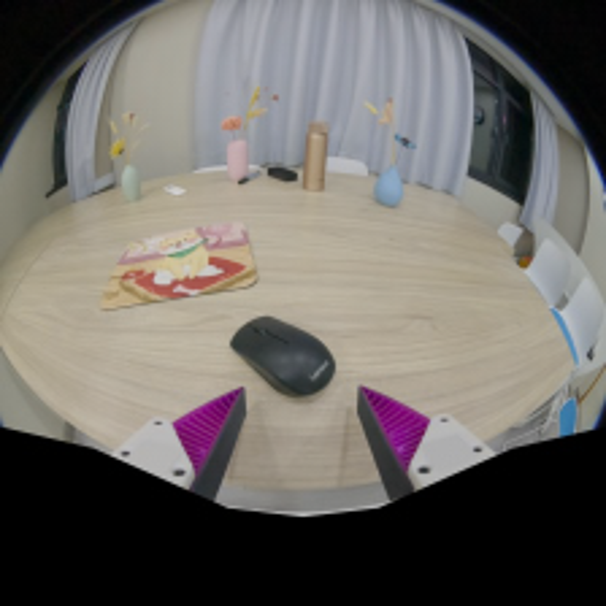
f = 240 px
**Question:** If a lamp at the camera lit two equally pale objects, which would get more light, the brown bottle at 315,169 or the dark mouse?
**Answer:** the dark mouse

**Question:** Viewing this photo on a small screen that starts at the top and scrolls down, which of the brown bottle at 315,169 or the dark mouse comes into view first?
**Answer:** the brown bottle

